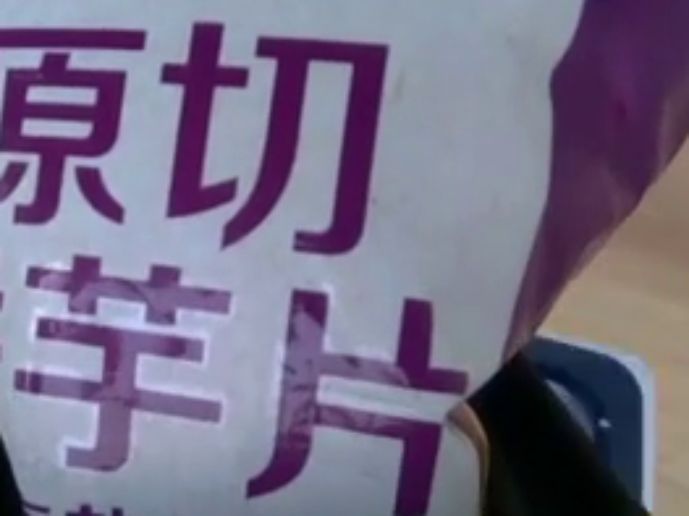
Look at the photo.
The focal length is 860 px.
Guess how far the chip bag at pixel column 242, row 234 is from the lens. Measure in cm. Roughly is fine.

7 cm.

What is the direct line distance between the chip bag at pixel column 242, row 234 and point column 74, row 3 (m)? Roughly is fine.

0.02 m.

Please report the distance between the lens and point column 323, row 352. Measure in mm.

68 mm.

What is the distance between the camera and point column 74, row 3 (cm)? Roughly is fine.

6 cm.

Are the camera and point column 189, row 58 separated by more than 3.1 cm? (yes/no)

Yes.

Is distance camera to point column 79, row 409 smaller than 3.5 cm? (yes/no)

No.

